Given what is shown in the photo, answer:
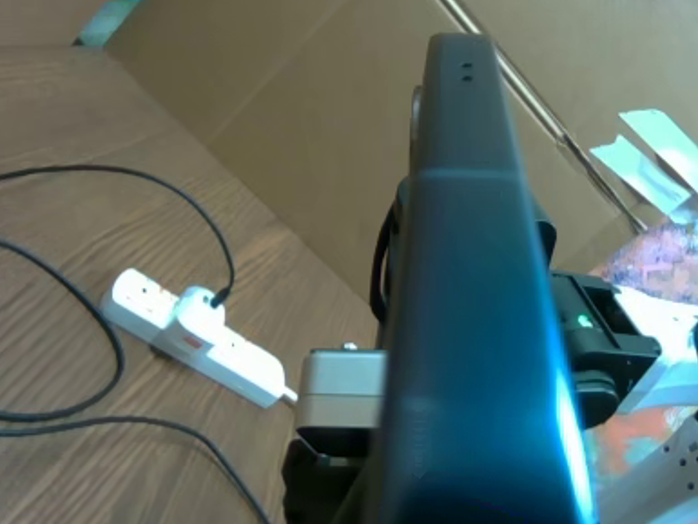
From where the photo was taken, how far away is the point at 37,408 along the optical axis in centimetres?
46.4

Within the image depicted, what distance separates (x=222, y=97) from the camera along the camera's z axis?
3.218ft

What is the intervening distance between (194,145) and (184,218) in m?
0.223

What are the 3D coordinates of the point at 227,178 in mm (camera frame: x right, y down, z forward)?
(-195, -136, 993)

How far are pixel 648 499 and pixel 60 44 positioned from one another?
92.7cm

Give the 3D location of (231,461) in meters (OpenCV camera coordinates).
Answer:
(-0.110, 0.188, 0.567)

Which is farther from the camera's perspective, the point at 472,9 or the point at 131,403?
the point at 472,9

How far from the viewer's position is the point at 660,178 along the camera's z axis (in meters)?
0.915

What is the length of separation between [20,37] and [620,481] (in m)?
0.855

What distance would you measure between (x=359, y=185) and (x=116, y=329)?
51.6 cm

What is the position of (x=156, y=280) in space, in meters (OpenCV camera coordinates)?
(-0.208, 0.020, 0.671)

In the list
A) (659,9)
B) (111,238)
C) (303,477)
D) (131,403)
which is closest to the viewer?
(303,477)

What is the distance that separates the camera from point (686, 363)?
1.048 ft

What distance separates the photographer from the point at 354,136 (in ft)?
3.169

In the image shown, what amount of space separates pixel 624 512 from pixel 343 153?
27.11 inches

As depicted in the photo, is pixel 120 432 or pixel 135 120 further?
pixel 135 120

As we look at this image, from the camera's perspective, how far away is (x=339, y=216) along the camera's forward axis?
101.8 cm

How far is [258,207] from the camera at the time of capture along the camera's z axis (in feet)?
3.297

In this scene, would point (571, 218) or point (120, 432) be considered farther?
point (571, 218)

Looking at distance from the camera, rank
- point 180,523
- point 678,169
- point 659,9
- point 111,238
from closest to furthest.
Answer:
point 180,523, point 111,238, point 659,9, point 678,169

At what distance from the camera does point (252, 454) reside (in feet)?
1.942

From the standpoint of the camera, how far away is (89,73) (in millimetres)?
886

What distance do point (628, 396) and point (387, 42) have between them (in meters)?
0.731
